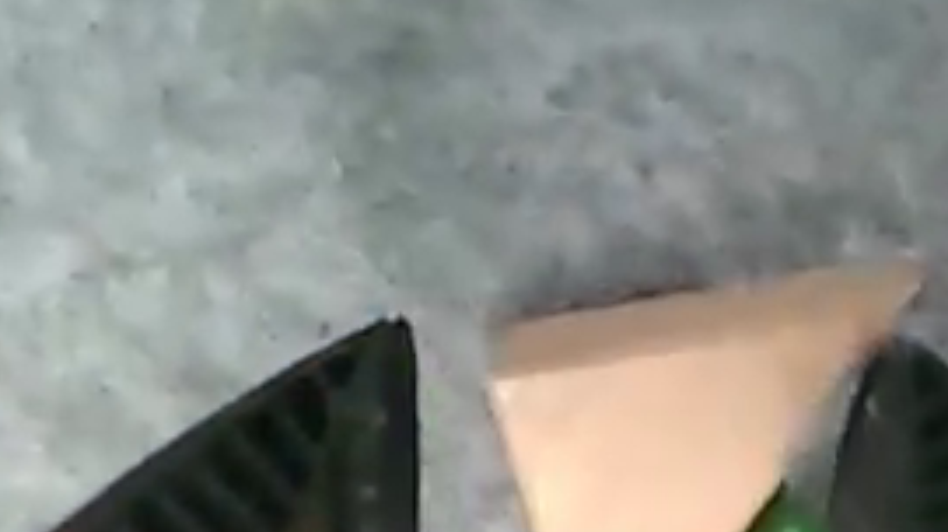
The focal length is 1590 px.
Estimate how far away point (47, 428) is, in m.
0.147
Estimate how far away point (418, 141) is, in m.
0.134
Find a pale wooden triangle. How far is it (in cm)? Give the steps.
Pixel: (683, 400)
Endpoints: (531, 320), (767, 495)
Size in the image = sqrt((767 - 531)^2 + (495 - 320)^2) = 294 px
Physical size: about 2.4 cm
Distance = focal length * physical size / size in the image = 1590 * 2.4 / 294 = 13.0 cm
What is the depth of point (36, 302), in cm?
14.4
